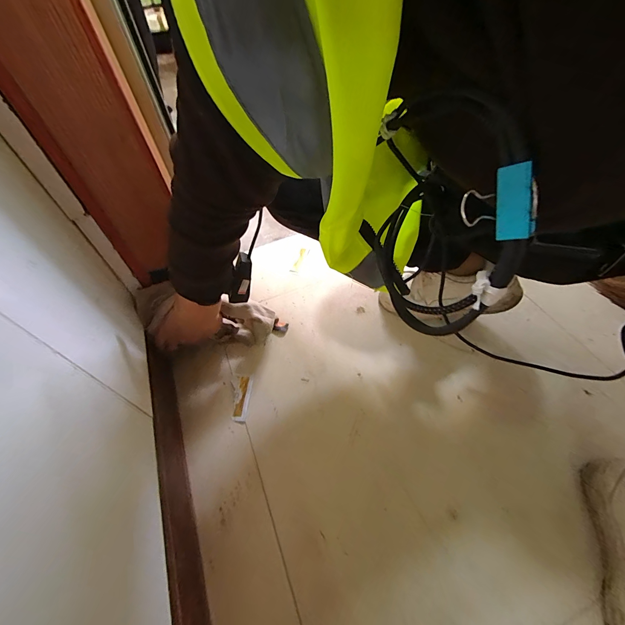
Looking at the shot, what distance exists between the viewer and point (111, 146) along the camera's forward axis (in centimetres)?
33.7

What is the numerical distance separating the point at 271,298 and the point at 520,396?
49.4 cm

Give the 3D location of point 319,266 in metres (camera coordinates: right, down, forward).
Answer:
(0.016, -0.108, 0.719)

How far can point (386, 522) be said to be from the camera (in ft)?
1.354

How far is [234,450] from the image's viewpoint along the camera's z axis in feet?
1.572

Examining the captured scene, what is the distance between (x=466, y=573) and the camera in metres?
0.369

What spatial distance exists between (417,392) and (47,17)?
615mm

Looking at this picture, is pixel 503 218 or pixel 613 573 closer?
pixel 503 218

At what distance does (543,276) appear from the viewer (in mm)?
382

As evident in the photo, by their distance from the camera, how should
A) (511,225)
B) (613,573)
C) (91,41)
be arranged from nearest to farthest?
1. (511,225)
2. (91,41)
3. (613,573)

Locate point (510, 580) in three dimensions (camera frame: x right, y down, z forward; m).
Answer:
(0.234, 0.317, 0.361)

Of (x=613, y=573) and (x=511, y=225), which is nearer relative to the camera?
(x=511, y=225)

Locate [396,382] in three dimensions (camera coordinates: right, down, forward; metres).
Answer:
(0.146, 0.123, 0.534)

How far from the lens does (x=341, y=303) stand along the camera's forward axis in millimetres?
647

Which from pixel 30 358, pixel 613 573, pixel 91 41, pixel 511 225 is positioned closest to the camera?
pixel 511 225

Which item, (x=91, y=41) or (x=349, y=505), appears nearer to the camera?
(x=91, y=41)

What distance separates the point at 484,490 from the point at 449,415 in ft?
0.355

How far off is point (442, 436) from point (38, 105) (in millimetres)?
629

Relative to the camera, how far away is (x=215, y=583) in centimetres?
38.0

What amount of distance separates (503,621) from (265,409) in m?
0.387

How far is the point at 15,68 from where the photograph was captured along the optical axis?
268mm

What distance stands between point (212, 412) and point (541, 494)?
1.611ft

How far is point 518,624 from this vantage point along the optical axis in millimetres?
340
